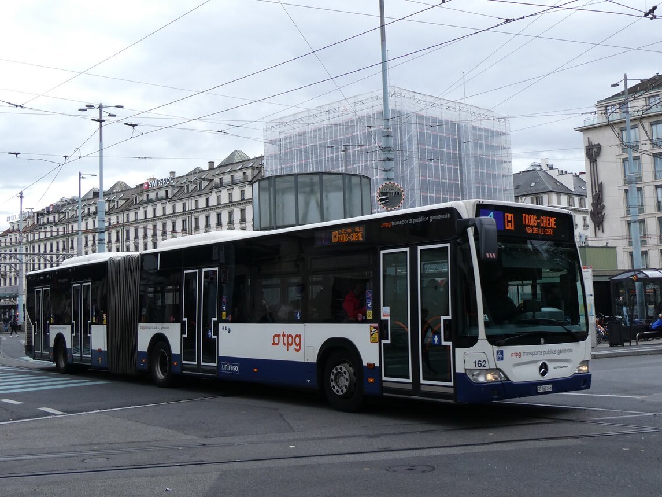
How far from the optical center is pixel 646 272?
31.4m

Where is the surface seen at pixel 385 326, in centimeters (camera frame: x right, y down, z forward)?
(78, 112, 1045)

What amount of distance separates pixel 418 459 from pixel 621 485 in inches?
83.6

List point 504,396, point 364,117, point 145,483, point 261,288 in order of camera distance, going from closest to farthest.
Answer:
1. point 145,483
2. point 504,396
3. point 261,288
4. point 364,117

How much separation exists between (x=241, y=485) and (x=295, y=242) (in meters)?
5.97

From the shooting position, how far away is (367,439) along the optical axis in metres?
8.99

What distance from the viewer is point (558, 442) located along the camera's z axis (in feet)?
27.1

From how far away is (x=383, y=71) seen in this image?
21.5 m

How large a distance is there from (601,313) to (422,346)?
29862mm

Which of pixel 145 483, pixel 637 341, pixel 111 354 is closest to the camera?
pixel 145 483

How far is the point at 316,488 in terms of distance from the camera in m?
6.55

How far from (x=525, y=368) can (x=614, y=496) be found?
360 cm

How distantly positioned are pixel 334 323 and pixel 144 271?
712cm

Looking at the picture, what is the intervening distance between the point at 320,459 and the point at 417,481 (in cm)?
151

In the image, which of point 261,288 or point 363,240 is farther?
point 261,288

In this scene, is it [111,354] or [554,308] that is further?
[111,354]

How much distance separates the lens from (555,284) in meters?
10.0

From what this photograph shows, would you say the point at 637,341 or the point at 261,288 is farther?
the point at 637,341

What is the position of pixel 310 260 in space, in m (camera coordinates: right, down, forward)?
(-0.33, 0.20, 11.94)

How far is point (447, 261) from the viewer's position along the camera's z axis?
9628 millimetres

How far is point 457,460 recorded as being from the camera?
7.53 m

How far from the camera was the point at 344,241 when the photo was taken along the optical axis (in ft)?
37.2

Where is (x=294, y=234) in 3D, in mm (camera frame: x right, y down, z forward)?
(-616, -235, 12327)
